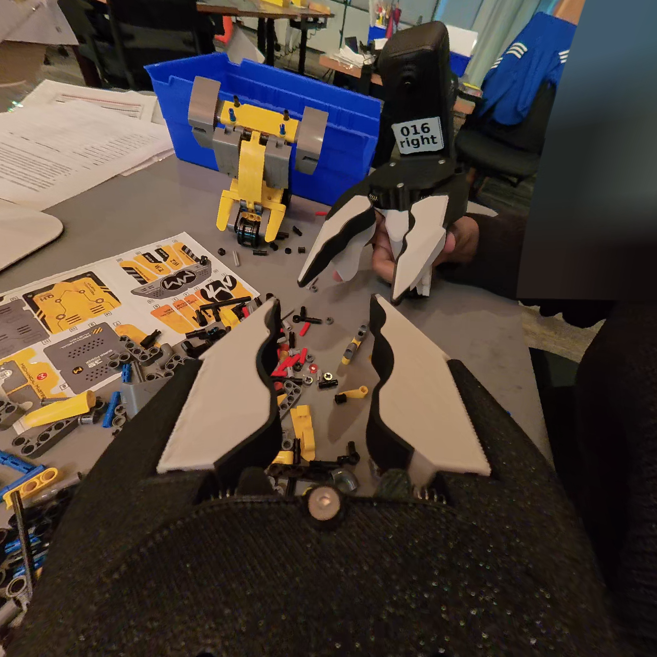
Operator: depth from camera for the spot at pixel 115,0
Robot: 49.4 inches.
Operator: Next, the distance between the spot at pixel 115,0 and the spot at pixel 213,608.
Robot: 85.6 inches.
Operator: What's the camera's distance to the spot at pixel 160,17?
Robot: 55.5 inches.
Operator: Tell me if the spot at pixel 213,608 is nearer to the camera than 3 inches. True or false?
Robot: True.
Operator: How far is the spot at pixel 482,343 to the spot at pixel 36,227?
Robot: 18.5 inches.
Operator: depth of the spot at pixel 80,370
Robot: 7.8 inches.
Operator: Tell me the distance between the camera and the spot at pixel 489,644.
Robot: 1.5 inches.
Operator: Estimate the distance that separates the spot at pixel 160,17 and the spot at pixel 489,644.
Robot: 90.9 inches.
